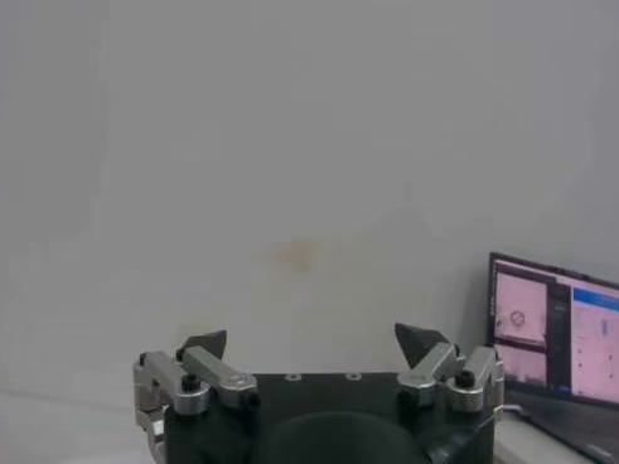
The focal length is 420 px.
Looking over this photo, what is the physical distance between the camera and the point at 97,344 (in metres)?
0.675

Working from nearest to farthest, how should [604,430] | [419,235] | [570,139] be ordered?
[604,430] < [419,235] < [570,139]

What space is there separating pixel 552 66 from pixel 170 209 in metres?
0.819

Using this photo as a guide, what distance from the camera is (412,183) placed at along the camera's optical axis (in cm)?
80.4

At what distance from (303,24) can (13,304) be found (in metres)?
0.692

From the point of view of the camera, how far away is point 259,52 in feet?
2.437

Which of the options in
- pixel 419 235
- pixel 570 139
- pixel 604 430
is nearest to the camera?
pixel 604 430

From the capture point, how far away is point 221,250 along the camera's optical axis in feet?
2.372

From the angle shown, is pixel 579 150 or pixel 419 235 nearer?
pixel 419 235

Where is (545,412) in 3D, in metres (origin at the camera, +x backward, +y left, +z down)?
(-0.653, -0.369, 0.283)

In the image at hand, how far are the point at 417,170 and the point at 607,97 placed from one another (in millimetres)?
468

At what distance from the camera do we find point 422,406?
0.493 feet

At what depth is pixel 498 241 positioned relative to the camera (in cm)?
84.4

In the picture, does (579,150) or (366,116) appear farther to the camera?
(579,150)

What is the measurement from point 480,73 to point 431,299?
458mm

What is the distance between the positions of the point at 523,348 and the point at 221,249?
1.887ft

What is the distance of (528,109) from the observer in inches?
33.96

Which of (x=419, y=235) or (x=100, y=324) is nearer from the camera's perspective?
(x=100, y=324)

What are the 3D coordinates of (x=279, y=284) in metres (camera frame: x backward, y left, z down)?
(-0.744, 0.055, 0.094)

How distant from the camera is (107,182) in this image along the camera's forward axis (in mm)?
691

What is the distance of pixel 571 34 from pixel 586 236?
1.385ft

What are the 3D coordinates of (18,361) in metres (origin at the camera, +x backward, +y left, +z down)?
(-0.648, 0.473, 0.210)

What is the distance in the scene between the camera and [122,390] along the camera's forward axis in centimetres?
68.0
